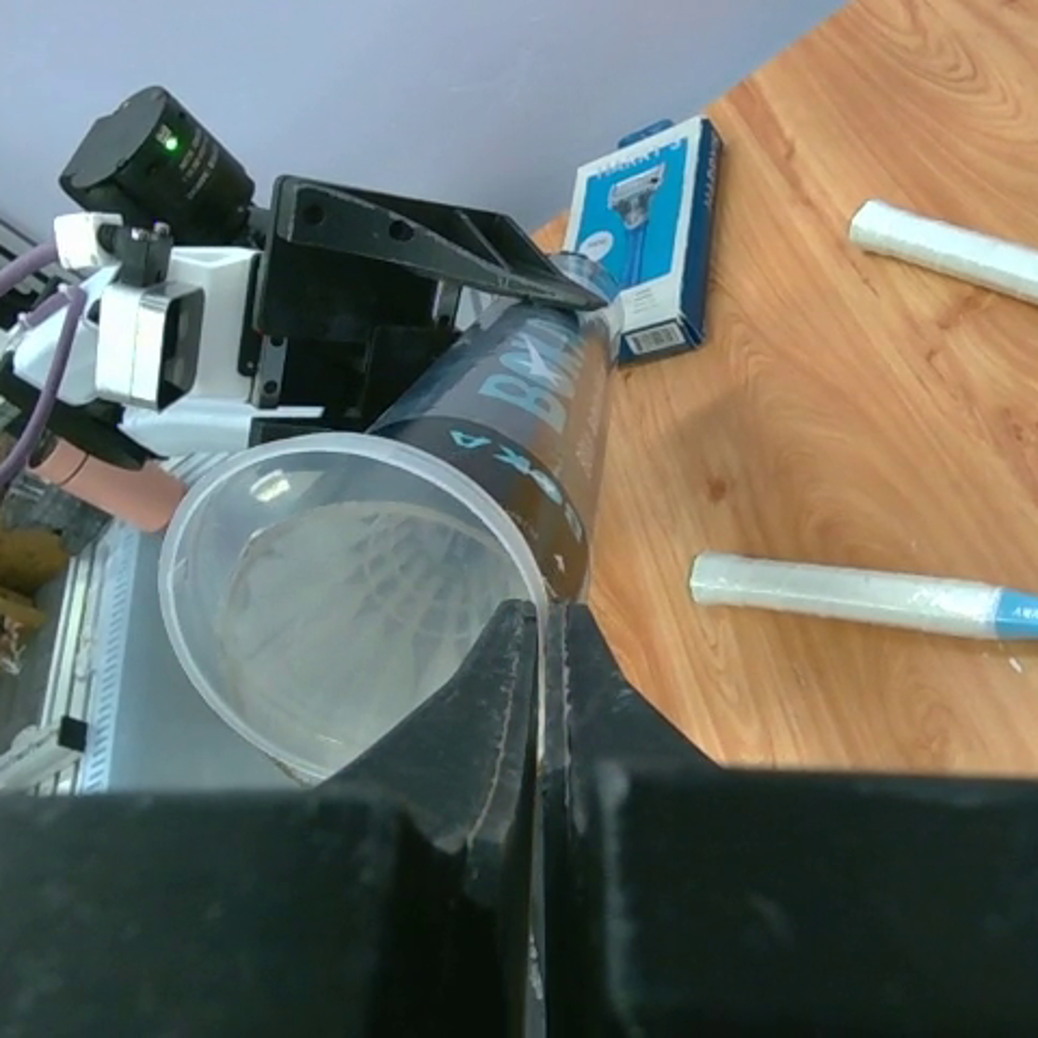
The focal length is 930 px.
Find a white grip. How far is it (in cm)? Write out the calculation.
Location: (898, 600)
Edge pixels: (693, 575), (993, 612)
Span in the image = √((993 - 693)² + (612 - 575)²) = 302 px
Real span ≈ 15.3 cm
Distance = focal length × real span / span in the image = 930 × 15.3 / 302 = 47.1 cm
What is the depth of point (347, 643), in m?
0.168
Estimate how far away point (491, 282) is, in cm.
35.0
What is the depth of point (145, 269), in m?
0.322
